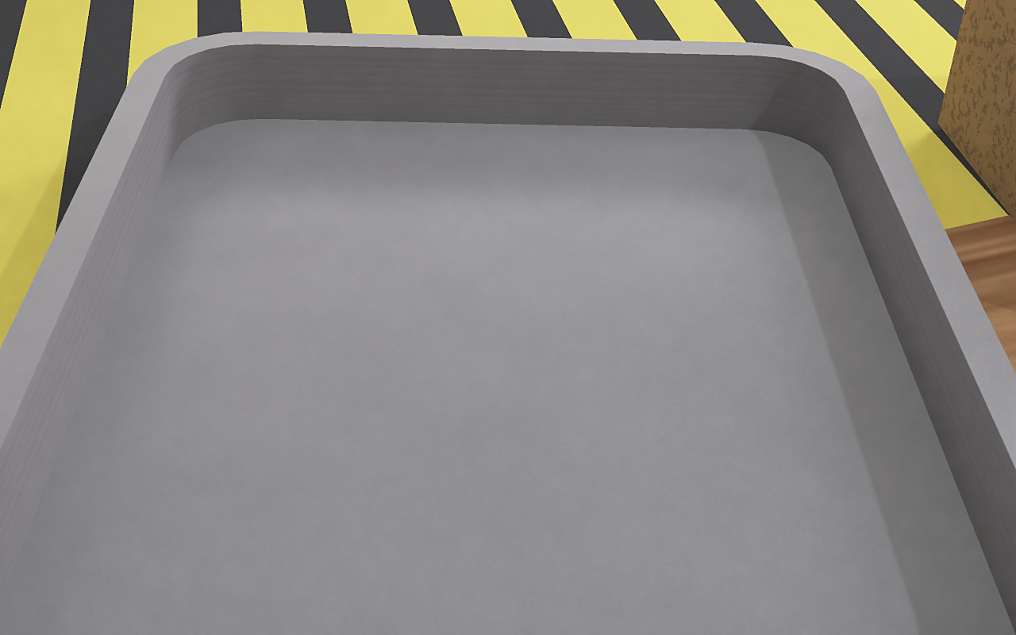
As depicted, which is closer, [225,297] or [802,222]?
[225,297]

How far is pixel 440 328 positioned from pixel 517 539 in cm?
6.1

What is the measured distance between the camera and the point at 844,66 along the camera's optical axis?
1.096 feet

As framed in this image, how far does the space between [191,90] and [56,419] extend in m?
0.117

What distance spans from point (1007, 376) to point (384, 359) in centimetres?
11.3

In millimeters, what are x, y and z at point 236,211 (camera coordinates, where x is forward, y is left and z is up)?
(311, 61, 24)

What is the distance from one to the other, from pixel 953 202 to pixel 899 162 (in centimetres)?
4.0

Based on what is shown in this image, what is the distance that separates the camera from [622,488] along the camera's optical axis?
24.0cm

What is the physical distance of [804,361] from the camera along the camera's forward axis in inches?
10.68

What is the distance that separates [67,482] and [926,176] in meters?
0.213

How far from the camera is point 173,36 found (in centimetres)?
39.3

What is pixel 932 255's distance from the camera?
0.874 ft

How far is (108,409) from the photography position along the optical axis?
254 millimetres

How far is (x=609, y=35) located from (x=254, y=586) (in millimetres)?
231

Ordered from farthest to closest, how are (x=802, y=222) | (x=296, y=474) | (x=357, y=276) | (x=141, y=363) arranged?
1. (x=802, y=222)
2. (x=357, y=276)
3. (x=141, y=363)
4. (x=296, y=474)

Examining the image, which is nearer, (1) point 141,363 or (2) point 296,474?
(2) point 296,474

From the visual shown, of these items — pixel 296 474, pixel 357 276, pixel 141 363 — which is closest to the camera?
pixel 296 474

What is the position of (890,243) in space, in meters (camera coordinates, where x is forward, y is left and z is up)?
(0.285, -0.078, 0.015)

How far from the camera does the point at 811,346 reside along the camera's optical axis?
0.275 metres

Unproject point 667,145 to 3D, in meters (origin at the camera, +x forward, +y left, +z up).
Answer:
(0.341, -0.039, 0.042)

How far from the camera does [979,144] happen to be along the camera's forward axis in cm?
33.7

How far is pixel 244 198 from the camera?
31.5cm

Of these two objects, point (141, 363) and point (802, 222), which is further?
point (802, 222)
